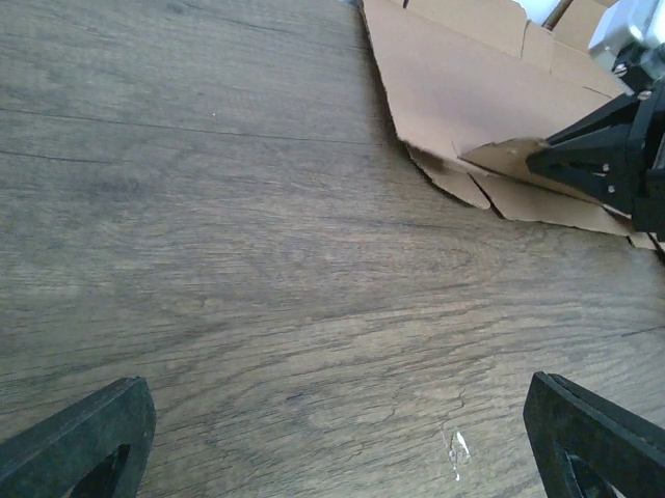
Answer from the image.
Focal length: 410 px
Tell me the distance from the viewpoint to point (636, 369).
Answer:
about 11.7 in
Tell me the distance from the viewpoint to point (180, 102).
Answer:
about 10.5 in
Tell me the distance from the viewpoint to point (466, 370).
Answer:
about 9.4 in
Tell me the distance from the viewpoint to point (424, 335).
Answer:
about 9.5 in
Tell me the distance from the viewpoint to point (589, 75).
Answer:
about 23.8 in
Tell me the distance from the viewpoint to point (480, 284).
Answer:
about 11.1 in
